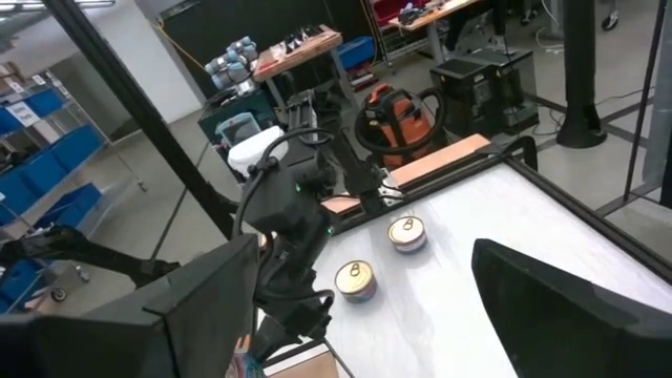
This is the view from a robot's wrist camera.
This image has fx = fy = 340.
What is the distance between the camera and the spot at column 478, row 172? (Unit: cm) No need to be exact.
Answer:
90 cm
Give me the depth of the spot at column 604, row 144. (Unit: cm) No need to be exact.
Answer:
198 cm
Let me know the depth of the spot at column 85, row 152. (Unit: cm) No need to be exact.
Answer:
411 cm
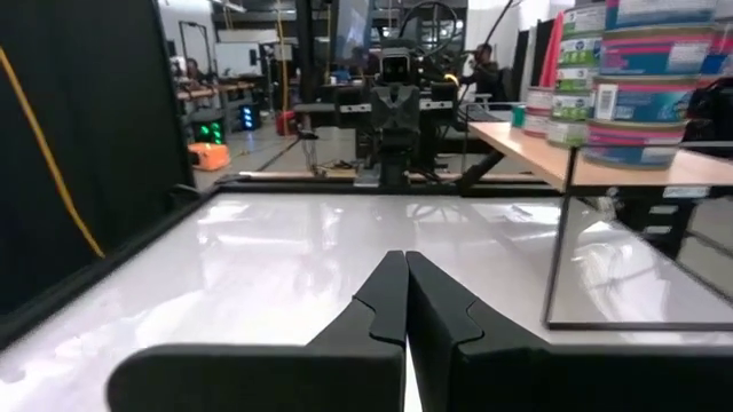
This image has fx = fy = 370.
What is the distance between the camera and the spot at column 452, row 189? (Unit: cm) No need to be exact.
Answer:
77 cm
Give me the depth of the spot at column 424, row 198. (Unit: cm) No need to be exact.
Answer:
76 cm
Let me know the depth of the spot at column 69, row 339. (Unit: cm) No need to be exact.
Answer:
36 cm
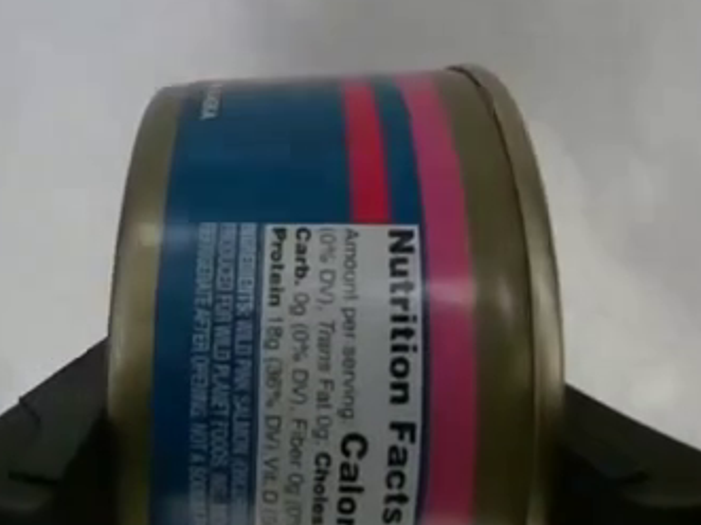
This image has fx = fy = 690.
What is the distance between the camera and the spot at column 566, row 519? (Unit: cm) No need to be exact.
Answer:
7 cm
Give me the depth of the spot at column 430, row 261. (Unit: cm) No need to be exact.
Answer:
7 cm
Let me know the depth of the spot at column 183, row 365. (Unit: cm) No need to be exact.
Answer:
7 cm
